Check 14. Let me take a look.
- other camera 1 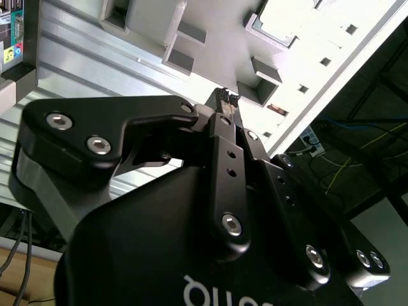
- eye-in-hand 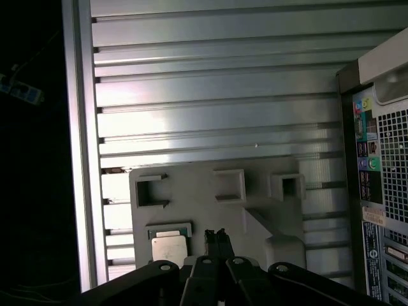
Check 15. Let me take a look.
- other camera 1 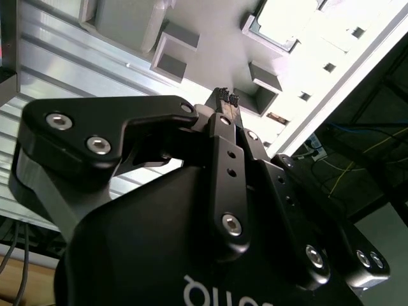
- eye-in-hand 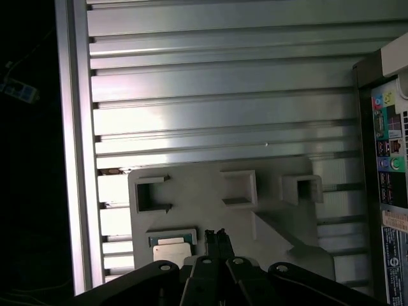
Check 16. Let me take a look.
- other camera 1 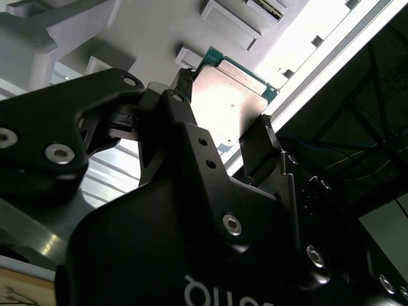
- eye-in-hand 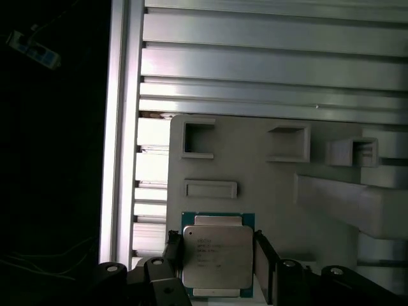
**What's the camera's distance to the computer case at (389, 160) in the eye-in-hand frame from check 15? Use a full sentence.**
The camera is separated from the computer case at (389, 160) in the eye-in-hand frame from check 15 by 27.0 cm.

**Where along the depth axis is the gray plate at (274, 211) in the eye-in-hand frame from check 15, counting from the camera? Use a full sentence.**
The camera sees the gray plate at (274, 211) in the eye-in-hand frame from check 15 at a depth of 29.7 cm.

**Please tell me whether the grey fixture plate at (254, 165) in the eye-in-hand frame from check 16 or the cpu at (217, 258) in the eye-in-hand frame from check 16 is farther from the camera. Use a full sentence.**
As for the grey fixture plate at (254, 165) in the eye-in-hand frame from check 16 and the cpu at (217, 258) in the eye-in-hand frame from check 16, the farther away is the grey fixture plate.

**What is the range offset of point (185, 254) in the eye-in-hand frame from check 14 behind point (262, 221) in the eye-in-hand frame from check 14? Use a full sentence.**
The depth of point (185, 254) in the eye-in-hand frame from check 14 minus the depth of point (262, 221) in the eye-in-hand frame from check 14 comes out to 5.6 cm.

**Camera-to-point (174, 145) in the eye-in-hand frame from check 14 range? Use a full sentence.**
Relative to the camera, point (174, 145) in the eye-in-hand frame from check 14 sits at a depth of 32.8 cm.

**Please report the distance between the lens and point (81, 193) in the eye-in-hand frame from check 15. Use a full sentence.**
Point (81, 193) in the eye-in-hand frame from check 15 is at a depth of 29.9 cm.

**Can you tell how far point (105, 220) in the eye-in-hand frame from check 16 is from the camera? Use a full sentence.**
The range from the camera to point (105, 220) in the eye-in-hand frame from check 16 is 28.1 cm.

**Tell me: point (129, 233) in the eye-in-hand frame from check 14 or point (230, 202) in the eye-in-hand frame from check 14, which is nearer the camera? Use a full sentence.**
Of point (129, 233) in the eye-in-hand frame from check 14 and point (230, 202) in the eye-in-hand frame from check 14, nearest the camera position is point (230, 202) in the eye-in-hand frame from check 14.

